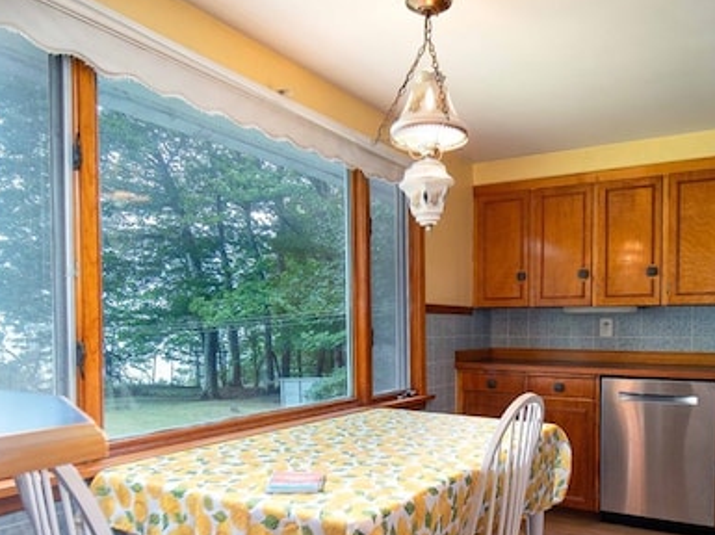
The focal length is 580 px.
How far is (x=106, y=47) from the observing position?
1990 millimetres

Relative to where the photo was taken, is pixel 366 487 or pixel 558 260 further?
pixel 558 260

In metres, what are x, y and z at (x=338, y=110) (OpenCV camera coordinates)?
(-0.07, -0.76, 3.00)

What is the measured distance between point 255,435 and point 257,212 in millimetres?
967

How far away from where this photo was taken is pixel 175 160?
2.29 meters

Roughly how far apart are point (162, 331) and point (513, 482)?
134cm

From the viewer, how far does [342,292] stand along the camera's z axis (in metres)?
3.03

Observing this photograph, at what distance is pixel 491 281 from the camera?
13.2 feet

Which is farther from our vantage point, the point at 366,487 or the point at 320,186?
the point at 320,186

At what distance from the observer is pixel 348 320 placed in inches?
119

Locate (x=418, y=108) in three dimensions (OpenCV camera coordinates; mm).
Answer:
(212, -514, 1970)

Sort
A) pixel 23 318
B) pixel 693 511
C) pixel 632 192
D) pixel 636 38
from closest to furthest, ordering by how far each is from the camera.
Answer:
pixel 23 318 < pixel 636 38 < pixel 693 511 < pixel 632 192

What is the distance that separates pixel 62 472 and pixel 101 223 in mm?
1161

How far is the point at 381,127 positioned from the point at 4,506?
2395 millimetres

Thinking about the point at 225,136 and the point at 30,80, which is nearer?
the point at 30,80

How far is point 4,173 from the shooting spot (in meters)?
1.82

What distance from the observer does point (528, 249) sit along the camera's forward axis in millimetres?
3875

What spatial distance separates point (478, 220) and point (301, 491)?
308 cm

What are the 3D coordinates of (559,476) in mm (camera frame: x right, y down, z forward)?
(787, 810, 2094)

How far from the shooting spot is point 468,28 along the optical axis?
237cm

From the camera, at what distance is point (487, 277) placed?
4.04 m

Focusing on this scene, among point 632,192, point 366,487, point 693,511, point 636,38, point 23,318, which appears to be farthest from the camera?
point 632,192

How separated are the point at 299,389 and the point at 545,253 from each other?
199cm
